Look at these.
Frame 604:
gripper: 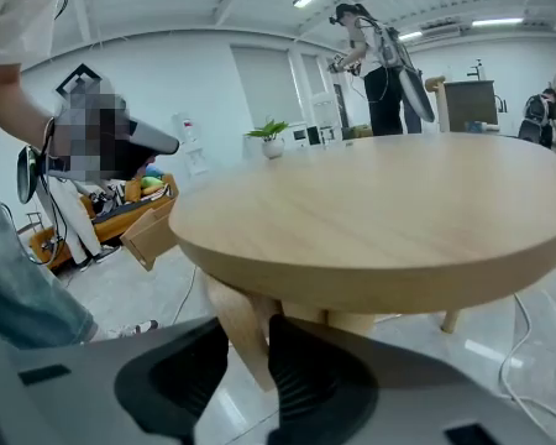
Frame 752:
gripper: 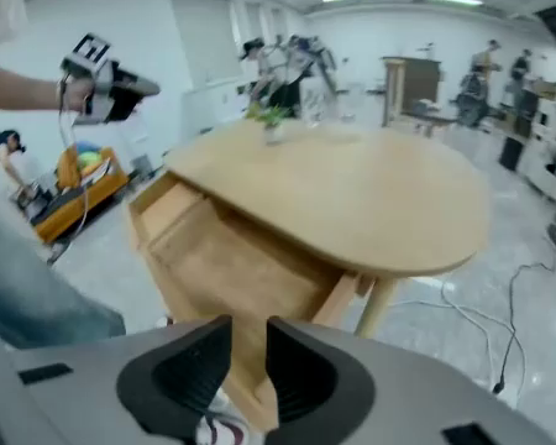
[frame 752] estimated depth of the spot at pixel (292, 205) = 0.9 feet
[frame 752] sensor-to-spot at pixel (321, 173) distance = 1.1 feet
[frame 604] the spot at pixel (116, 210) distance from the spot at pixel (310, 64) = 16.6 feet
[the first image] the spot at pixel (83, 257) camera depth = 3.9 feet
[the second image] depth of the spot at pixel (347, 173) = 1.0 feet
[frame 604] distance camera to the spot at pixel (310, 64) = 12.5 feet
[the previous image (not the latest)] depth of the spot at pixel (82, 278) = 3.3 feet
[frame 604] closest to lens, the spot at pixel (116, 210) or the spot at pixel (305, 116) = the spot at pixel (116, 210)
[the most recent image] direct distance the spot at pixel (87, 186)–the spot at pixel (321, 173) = 6.4 feet
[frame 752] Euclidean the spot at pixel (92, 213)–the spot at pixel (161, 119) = 5.0 feet
